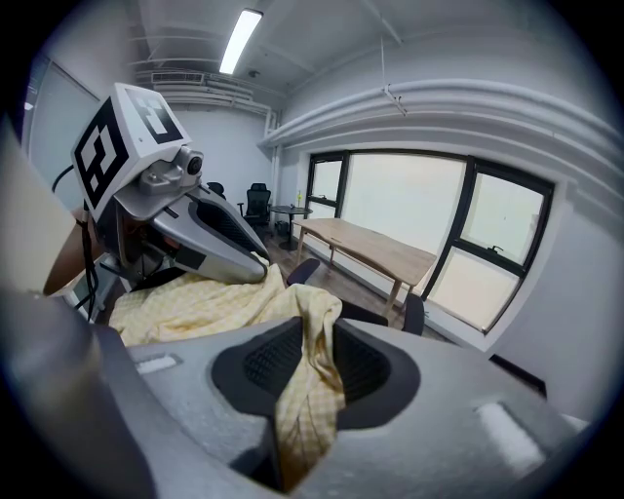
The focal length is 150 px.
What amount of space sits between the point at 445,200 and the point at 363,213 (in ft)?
3.887

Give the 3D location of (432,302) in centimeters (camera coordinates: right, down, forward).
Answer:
(151.4, 73.3, 153.5)

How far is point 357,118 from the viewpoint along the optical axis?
1426mm

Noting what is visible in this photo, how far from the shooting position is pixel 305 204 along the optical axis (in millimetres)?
3231

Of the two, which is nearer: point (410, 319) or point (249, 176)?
point (410, 319)

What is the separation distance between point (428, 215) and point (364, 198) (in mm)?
996

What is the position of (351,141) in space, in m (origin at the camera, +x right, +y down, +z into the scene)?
(0.525, -1.499, 1.831)

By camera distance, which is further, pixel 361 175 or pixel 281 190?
pixel 281 190

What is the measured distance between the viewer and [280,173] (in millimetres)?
3393

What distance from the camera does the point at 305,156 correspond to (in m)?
2.784

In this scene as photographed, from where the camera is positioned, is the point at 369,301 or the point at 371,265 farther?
the point at 369,301

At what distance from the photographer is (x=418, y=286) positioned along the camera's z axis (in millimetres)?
1670

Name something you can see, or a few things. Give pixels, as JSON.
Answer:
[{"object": "fabric", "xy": [310, 370]}]

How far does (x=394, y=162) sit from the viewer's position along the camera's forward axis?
1.716 metres

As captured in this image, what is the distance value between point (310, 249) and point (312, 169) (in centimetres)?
171.7

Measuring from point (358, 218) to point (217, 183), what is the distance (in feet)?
7.129

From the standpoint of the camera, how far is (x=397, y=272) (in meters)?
0.885

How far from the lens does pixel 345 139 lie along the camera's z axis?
1.898 meters
